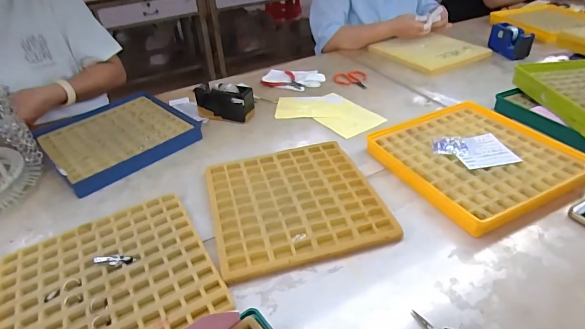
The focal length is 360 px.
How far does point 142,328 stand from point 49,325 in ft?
0.376

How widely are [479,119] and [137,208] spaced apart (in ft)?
2.193

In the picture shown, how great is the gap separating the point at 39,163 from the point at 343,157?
585mm

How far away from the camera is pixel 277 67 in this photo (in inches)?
42.42

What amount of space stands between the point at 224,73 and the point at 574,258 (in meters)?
2.461

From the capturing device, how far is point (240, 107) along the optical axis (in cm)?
79.5

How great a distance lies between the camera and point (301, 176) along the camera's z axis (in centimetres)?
63.4

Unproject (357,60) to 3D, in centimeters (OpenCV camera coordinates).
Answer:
(19.8, -31.7, 109.3)

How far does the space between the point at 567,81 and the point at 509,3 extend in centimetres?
106.4

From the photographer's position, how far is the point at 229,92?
798mm

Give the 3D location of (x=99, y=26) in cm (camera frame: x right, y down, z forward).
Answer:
(-51.1, -36.4, 95.4)

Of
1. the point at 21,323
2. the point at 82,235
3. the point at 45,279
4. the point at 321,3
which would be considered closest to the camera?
the point at 21,323

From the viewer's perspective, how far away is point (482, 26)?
128.7cm

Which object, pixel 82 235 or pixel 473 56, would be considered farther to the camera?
pixel 473 56

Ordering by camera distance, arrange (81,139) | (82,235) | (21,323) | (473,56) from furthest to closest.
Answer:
(473,56) → (81,139) → (82,235) → (21,323)

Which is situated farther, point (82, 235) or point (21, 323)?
point (82, 235)

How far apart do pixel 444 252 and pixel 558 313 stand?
137 mm

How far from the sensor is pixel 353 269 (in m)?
0.480

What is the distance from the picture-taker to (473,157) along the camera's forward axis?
626 millimetres

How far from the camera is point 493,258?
48.4cm

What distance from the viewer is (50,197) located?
0.641m

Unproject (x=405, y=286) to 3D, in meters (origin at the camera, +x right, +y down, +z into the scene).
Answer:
(0.143, 0.155, 0.457)

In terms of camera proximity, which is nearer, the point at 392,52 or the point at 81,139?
the point at 81,139
